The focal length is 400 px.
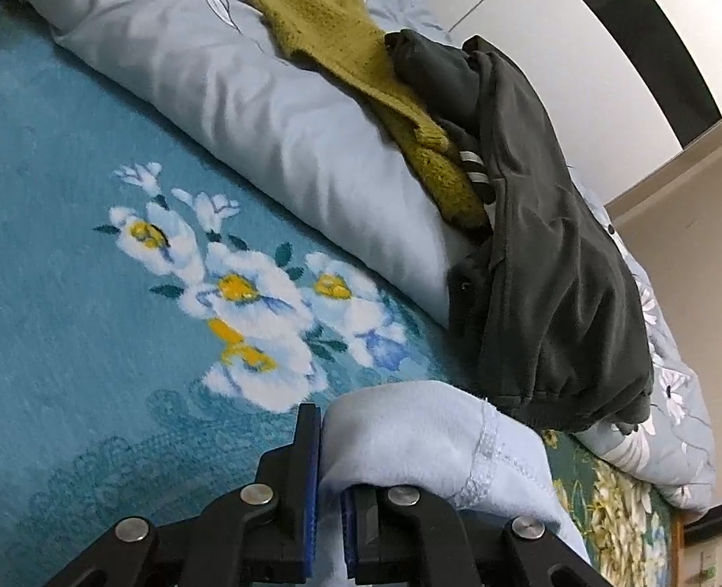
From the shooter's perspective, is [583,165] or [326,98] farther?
[583,165]

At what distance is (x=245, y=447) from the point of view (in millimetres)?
198

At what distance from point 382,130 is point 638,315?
311mm

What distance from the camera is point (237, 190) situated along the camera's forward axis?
0.283 meters

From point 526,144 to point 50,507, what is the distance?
0.468 meters

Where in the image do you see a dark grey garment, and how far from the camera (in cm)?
(546, 240), 31.0 cm

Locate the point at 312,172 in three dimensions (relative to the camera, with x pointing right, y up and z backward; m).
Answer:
(-0.034, 0.088, -0.282)

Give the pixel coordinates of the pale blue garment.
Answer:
(421,437)

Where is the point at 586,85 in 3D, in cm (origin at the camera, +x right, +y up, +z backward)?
(92.5, 83.3, -128.2)

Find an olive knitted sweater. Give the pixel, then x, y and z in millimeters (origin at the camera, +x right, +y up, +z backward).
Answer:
[342,30], at (-14, 305, -397)

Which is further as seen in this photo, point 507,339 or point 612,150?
point 612,150

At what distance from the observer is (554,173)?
40.3cm

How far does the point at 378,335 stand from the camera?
0.301 metres

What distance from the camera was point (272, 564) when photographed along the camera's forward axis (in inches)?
2.42

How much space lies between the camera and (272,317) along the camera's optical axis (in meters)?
0.251

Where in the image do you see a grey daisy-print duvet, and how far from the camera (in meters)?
[159,23], 0.230 meters

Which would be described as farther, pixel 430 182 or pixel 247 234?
pixel 430 182

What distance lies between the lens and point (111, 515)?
0.135m

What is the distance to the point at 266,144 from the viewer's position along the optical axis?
0.270 metres

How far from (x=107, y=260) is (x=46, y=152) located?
95mm
